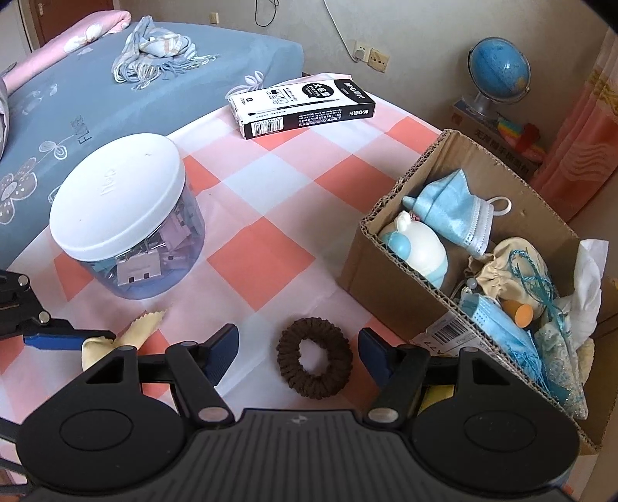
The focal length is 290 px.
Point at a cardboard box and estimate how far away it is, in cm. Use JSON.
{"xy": [477, 128], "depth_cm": 67.7}
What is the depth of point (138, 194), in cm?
13.9
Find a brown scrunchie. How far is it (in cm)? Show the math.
Position in the image: (316, 330)
Edge pixels: (279, 367), (349, 347)
Apparent size = sqrt((349 - 279)^2 + (367 - 347)^2) = 73 px
Physical size: about 4.2 cm
Depth = focal length * physical size / apparent size = 290 * 4.2 / 73 = 16.7 cm
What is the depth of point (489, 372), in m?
0.071
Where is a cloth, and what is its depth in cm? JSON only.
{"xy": [153, 51], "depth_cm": 51.0}
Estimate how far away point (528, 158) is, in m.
0.598
